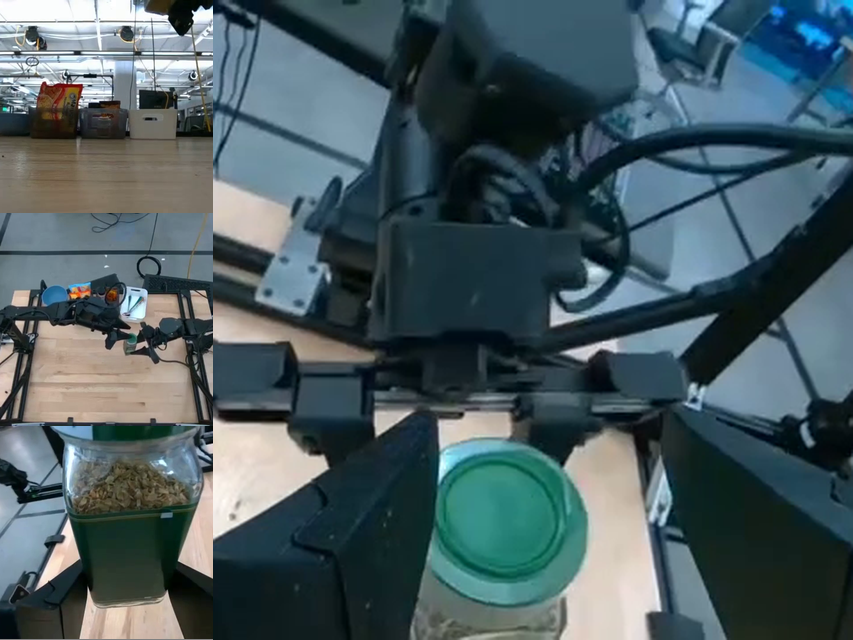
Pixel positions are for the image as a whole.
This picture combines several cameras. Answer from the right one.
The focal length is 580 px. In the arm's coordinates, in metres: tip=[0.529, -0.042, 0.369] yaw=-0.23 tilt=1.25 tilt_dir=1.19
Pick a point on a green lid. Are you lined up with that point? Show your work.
Green lid: pixel (503, 516)
Where the gripper would land if it went straight down: (468, 525)
Gap right in the image ≈ 0.008 m
Gap up in the image ≈ 0.003 m
Image right, in the arm's axes = (cos(yaw), sin(yaw)) = (cos(-0.23), sin(-0.23)) = (0.974, -0.228)
Image up, in the arm's axes = (-sin(yaw), cos(yaw)) = (0.228, 0.974)
Move = gap right × image right + gap up × image up = 0.008 × (0.974, -0.228) + 0.003 × (0.228, 0.974) = (0.008, 0.001) m
Target = tip + move = (0.529, -0.042) + (0.008, 0.001) = (0.537, -0.041) m
Distance to move = √(0.008² + 0.001²) = 0.008 m
Lined up (within 0.02 m)? 0.008 < 0.02, so yes
